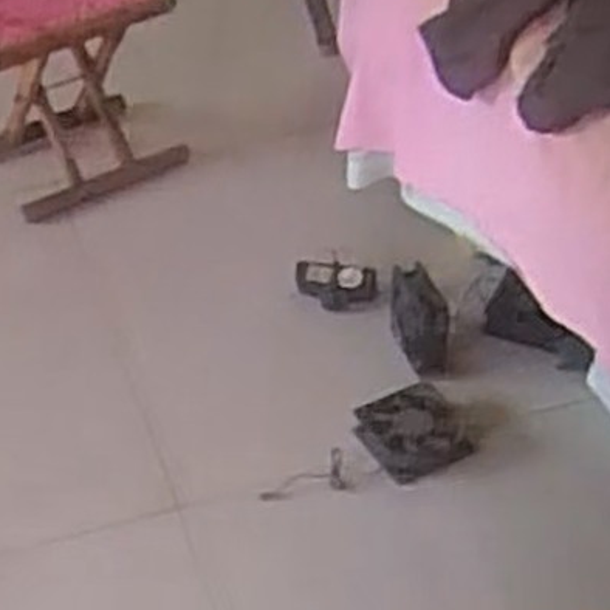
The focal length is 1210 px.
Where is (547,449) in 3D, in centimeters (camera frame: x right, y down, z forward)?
(29.0, 17.4, 146.0)

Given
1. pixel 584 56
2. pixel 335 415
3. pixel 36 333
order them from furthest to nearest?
pixel 36 333 → pixel 335 415 → pixel 584 56

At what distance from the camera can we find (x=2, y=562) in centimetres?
139.5

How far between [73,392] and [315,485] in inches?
15.93

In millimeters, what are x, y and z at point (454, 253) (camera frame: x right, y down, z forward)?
(201, -69, 1657)

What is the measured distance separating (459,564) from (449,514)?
0.074 meters

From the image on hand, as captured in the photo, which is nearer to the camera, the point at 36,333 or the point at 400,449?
the point at 400,449

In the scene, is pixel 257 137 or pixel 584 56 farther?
pixel 257 137

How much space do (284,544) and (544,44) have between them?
61.5 centimetres

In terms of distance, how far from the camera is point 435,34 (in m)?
1.365

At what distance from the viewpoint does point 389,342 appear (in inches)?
64.64

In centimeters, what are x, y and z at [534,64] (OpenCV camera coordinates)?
(23.2, -24.2, 126.3)

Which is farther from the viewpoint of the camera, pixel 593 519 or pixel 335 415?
pixel 335 415

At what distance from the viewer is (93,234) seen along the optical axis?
1.876 meters

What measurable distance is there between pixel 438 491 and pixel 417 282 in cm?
32.0

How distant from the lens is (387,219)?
167.7 centimetres

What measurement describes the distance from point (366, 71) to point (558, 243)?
417mm

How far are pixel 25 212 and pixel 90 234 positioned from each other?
0.417ft

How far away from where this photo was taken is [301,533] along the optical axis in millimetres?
1408

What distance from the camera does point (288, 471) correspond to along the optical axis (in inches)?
58.03

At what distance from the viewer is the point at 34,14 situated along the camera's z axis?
1848mm

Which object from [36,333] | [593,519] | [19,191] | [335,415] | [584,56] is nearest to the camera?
[584,56]

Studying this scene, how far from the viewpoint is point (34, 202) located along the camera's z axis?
192.4 cm
